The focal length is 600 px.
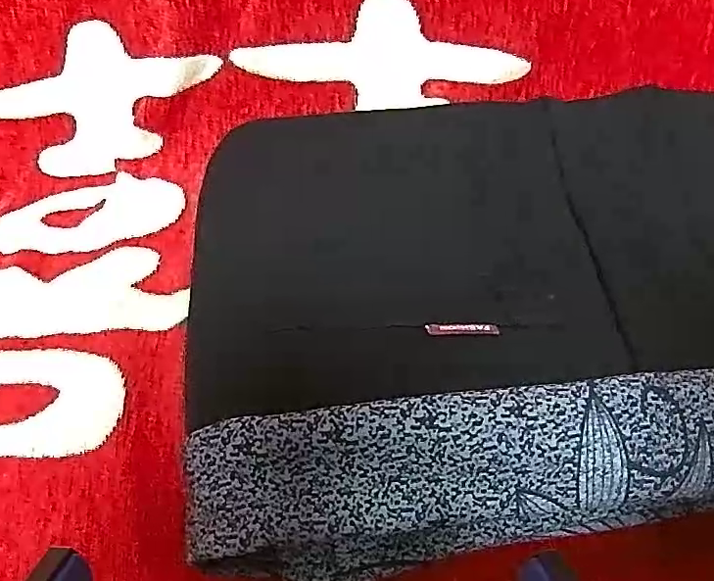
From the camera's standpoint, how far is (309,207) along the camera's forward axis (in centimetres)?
22.9

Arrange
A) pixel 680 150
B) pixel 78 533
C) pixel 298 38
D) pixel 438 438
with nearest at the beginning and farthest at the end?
1. pixel 438 438
2. pixel 78 533
3. pixel 680 150
4. pixel 298 38

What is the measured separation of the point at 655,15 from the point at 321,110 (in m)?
0.24

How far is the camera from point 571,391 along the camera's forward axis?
0.528ft

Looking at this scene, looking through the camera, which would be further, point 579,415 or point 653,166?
point 653,166

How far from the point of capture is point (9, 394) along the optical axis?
24.4cm

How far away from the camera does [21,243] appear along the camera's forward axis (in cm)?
32.1

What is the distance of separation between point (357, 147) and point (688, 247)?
140mm

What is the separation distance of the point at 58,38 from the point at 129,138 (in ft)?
0.27

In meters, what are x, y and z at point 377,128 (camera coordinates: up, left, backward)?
(0.073, -0.010, -0.265)

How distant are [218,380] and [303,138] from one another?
0.13 meters

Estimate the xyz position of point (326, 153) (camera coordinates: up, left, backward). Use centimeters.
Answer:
(5.9, 1.2, -25.4)

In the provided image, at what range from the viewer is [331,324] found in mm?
185

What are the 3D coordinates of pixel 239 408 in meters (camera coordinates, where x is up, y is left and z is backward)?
(-0.033, 0.034, -0.169)

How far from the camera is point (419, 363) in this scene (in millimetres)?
172

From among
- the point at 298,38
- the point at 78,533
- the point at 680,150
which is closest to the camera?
the point at 78,533

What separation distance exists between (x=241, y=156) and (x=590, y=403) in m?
0.18

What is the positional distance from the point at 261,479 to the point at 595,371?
10.1 cm

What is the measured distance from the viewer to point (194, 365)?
0.18 meters

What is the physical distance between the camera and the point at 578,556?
189mm

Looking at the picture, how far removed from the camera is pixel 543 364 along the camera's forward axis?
0.17m

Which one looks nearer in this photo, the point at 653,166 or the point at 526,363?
the point at 526,363

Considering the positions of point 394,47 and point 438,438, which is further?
point 394,47
